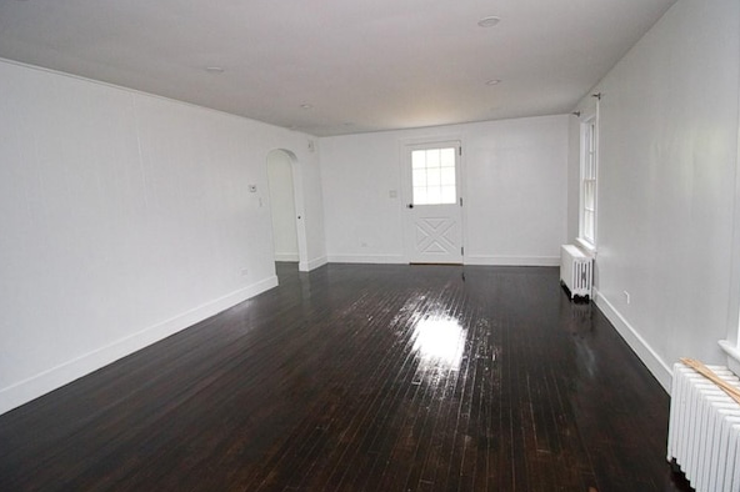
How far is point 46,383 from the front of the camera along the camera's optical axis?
10.4 ft

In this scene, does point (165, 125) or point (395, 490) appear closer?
point (395, 490)

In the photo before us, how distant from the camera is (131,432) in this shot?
2595 millimetres

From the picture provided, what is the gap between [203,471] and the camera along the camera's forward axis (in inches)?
85.6

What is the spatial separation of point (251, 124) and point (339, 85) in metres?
2.25

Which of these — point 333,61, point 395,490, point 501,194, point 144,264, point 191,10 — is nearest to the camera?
point 395,490

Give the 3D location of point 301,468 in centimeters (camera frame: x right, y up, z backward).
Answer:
(-36, -120, -213)

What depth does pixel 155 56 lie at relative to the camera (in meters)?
3.03

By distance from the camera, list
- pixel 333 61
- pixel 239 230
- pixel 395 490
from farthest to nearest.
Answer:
1. pixel 239 230
2. pixel 333 61
3. pixel 395 490

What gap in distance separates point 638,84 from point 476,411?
2.85m

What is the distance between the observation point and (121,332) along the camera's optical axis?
3810 mm

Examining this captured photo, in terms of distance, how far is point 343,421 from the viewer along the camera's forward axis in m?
2.55

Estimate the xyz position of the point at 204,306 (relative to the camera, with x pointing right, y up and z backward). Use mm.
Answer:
(-2002, -733, -4830)

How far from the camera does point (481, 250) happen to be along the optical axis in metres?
7.18

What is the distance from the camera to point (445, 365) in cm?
325

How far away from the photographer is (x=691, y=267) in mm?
2323

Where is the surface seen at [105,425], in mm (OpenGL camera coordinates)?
(-1779, -1208, -2705)

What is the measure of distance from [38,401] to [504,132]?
680 centimetres

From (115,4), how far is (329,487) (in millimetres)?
2816

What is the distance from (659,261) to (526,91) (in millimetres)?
2675

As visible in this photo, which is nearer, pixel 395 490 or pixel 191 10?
pixel 395 490

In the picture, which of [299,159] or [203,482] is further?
[299,159]

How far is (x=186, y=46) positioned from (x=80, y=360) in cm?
273
